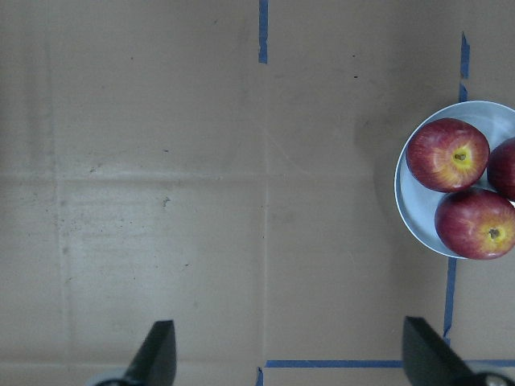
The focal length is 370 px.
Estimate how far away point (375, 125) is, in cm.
44.1
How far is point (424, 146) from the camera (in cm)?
38.5
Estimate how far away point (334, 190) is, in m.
0.449
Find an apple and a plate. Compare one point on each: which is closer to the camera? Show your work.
Apple: pixel (447, 152), depth ≈ 37.5 cm
Plate: pixel (492, 118), depth ≈ 43.2 cm
Comparison: 37.5 < 43.2
Answer: apple
